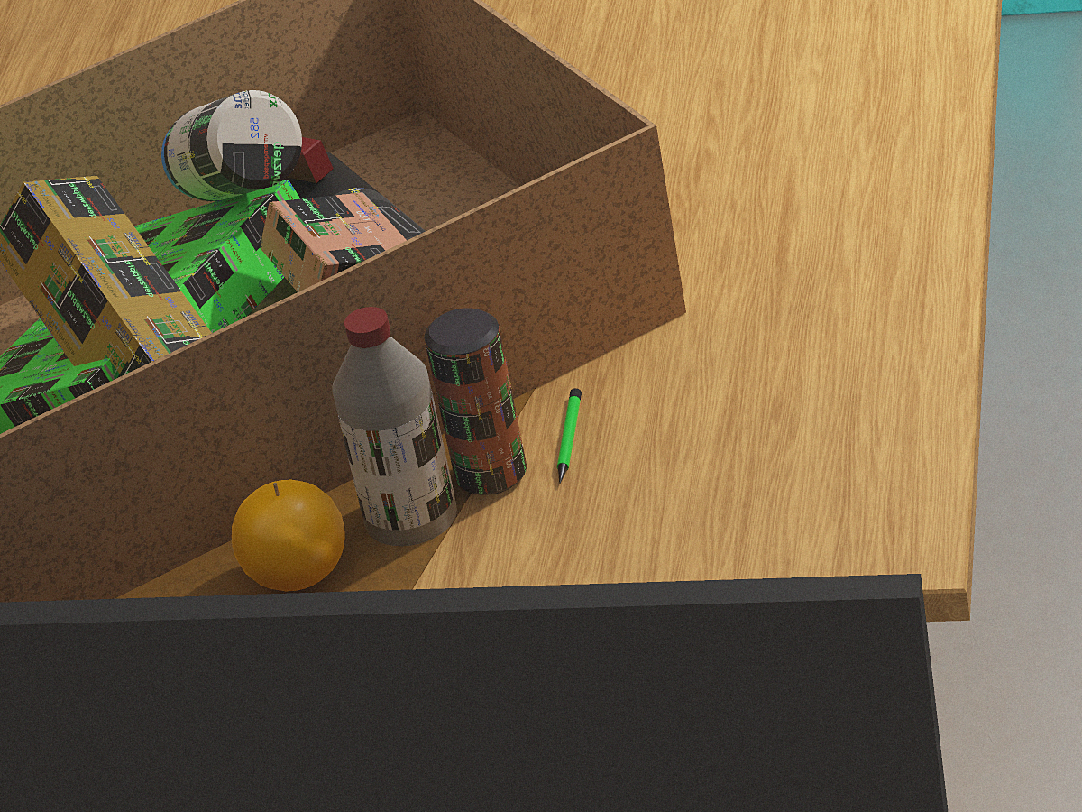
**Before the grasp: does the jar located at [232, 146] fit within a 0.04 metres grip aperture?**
No.

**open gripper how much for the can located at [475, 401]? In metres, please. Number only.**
0.05

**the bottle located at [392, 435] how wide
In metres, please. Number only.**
0.07

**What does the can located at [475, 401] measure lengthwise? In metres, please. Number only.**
0.14

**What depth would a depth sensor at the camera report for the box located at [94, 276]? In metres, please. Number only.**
2.45

